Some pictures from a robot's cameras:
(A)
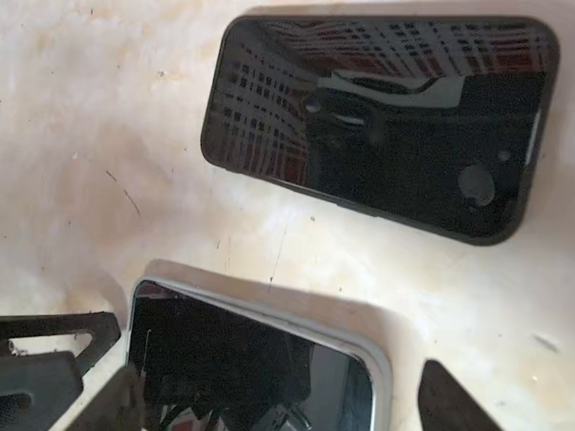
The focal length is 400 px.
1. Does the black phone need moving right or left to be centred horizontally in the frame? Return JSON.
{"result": "left"}
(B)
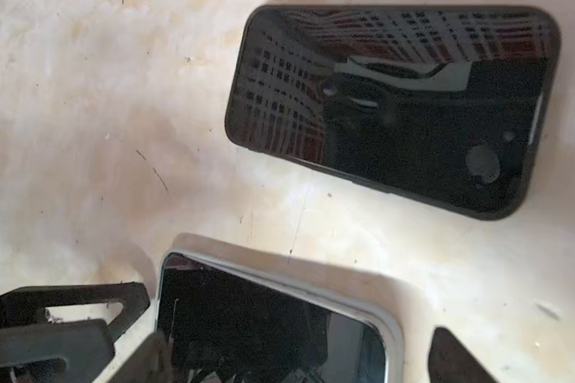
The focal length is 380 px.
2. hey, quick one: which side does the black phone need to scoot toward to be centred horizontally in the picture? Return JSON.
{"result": "left"}
